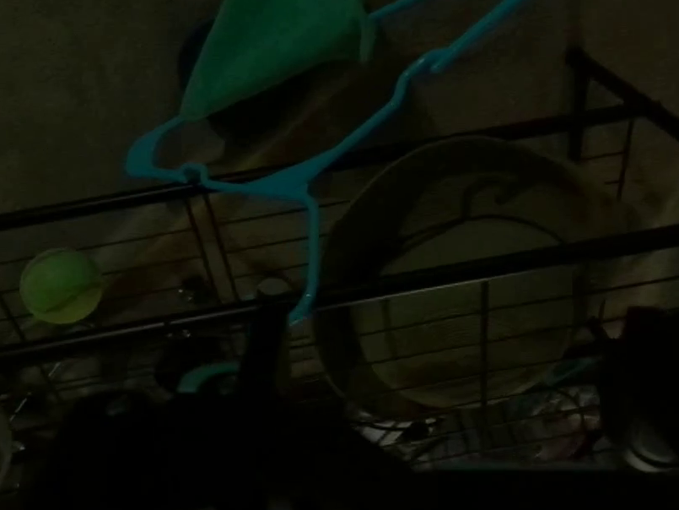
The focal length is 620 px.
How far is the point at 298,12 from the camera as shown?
511 millimetres

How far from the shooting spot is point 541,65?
2.077 ft

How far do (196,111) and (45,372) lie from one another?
0.436m

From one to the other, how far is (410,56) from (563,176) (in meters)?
0.189

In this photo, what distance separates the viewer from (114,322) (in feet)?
2.458

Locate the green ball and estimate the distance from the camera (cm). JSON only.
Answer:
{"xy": [61, 286], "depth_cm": 49.5}

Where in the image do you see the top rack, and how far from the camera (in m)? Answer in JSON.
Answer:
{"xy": [550, 256], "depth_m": 0.384}

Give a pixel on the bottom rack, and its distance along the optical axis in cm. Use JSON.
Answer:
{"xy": [77, 208], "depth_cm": 51.0}

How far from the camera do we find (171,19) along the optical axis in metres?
0.562

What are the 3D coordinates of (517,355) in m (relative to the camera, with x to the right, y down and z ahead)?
(0.155, 0.087, 0.540)

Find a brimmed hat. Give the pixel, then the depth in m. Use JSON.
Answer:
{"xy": [439, 326], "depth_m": 0.508}

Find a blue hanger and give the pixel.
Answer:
[291, 184]

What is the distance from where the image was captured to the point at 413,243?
0.547 meters

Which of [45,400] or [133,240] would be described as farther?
[45,400]

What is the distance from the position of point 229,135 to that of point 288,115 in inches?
2.47

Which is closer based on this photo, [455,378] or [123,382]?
[455,378]

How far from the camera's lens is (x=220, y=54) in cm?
53.0

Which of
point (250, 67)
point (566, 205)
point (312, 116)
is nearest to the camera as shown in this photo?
point (250, 67)

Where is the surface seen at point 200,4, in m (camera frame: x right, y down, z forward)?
(-0.125, -0.225, 0.558)

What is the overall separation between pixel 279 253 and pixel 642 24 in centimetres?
44.8

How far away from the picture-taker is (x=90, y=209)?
51.1cm

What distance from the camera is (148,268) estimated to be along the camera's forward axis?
2.339 ft
